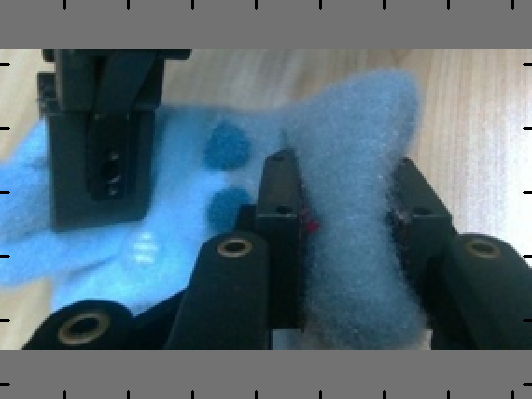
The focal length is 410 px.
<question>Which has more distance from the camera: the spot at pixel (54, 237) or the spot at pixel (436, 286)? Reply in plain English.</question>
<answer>The farther one is the spot at pixel (54, 237).</answer>
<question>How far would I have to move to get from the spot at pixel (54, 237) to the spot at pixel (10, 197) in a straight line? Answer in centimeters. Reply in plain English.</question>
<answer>approx 1.5 centimeters</answer>
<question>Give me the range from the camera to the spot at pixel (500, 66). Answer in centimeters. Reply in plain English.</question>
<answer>Roughly 14.5 centimeters.</answer>
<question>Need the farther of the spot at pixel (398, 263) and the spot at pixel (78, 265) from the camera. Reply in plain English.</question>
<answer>It would be the spot at pixel (78, 265).</answer>
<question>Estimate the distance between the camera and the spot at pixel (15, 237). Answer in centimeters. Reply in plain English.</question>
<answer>About 12.1 centimeters from the camera.</answer>
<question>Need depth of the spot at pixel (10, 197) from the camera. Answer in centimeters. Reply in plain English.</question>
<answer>11.6 centimeters or so.</answer>
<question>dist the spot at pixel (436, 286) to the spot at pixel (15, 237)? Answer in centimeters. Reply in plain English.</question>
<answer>Around 11.1 centimeters, point to point.</answer>
